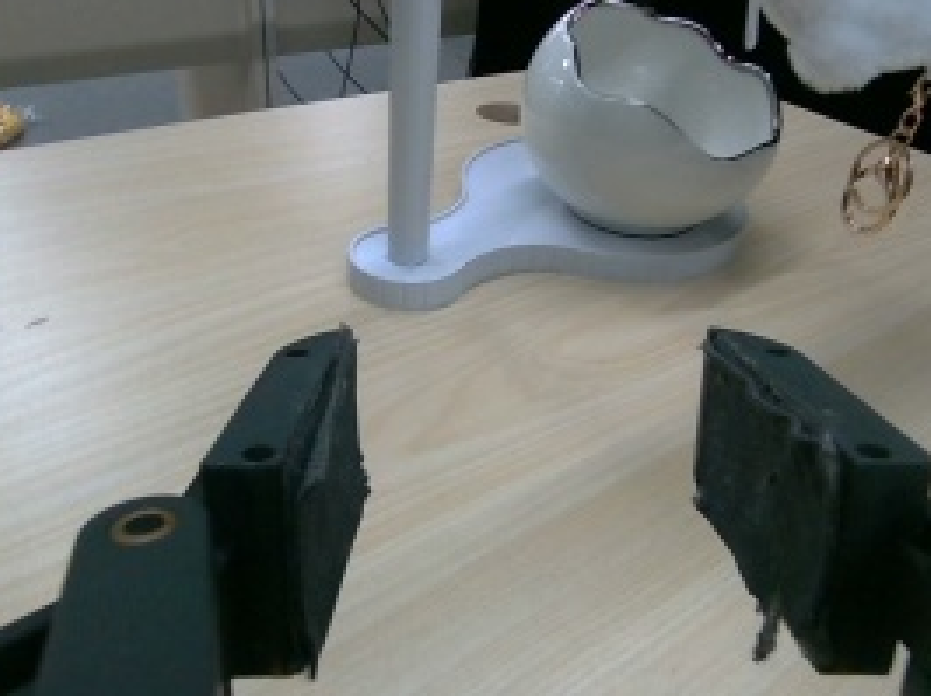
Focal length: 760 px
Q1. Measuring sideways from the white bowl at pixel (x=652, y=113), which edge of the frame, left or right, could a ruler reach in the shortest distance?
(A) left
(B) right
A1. (B)

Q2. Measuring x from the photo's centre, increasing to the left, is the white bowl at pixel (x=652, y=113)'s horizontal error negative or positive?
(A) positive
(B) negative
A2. (B)

